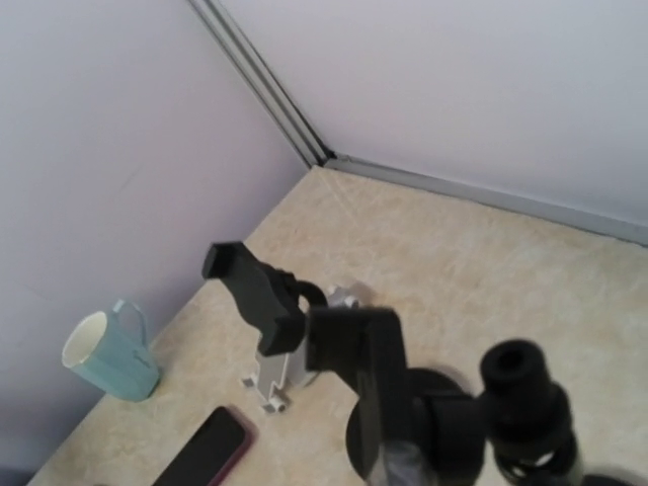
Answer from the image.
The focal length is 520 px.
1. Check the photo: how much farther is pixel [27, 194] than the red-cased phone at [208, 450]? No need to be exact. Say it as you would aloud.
eleven centimetres
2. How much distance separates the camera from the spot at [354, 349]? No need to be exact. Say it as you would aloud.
fourteen centimetres
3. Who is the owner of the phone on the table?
The photo does not show who owns the phone, so this cannot be determined.
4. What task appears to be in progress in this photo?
No specific task is evident, although a black gripper-like device is positioned above a table with several objects on it.
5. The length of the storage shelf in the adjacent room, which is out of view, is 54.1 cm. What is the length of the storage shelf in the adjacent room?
54.1 cm
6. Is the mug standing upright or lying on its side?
The mug is standing upright on its base.
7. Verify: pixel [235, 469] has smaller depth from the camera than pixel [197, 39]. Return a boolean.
true
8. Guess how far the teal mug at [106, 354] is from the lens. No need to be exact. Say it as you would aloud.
fifty-eight centimetres
